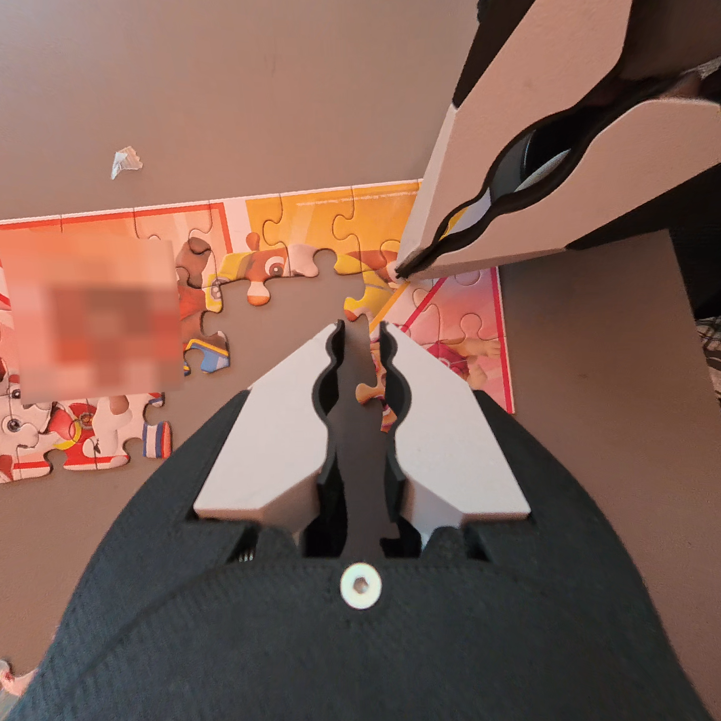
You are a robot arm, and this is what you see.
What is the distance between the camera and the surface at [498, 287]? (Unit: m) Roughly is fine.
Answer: 0.16 meters.
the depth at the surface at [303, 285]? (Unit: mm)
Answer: 155 millimeters.
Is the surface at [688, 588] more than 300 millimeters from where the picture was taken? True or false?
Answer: False.
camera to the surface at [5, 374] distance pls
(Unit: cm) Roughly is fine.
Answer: 15 centimeters.
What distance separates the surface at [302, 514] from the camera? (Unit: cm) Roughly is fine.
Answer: 7 centimeters.
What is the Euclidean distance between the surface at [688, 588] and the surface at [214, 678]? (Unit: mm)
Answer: 234 millimeters.
